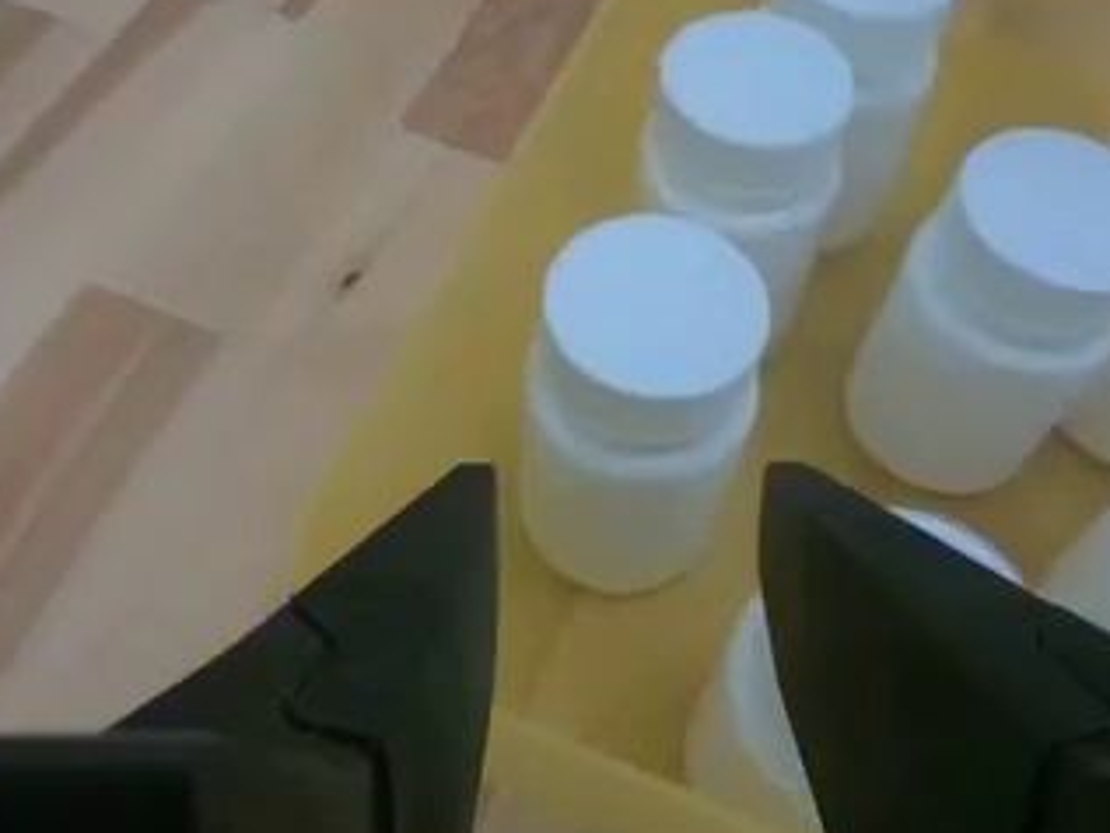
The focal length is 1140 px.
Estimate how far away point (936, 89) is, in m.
0.309
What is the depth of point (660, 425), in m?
0.173
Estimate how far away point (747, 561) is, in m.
0.228
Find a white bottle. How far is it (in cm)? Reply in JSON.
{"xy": [1045, 239], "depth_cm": 18.6}
